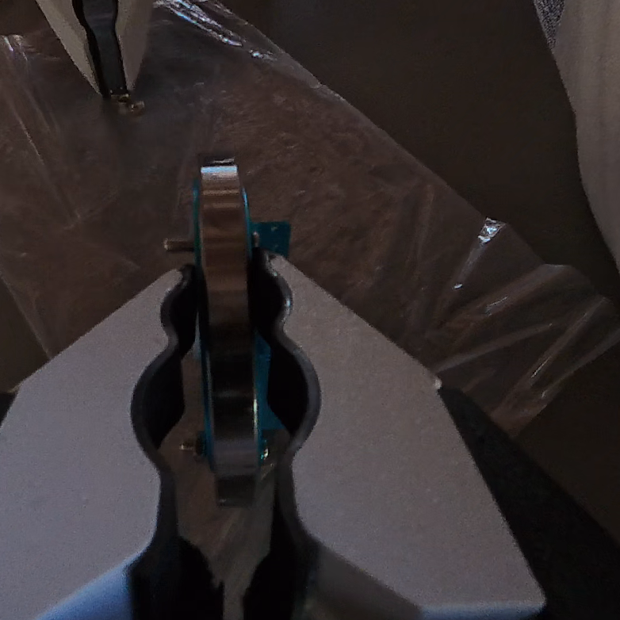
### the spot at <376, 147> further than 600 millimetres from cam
No

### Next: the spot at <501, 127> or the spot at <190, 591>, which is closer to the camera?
The spot at <190, 591>

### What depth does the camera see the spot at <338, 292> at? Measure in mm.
About 246 millimetres

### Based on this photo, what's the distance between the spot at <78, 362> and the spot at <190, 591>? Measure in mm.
About 111 millimetres

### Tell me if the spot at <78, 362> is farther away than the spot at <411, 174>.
No

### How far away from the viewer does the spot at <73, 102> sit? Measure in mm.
About 300 millimetres

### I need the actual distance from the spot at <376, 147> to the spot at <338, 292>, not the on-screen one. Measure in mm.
About 84 millimetres

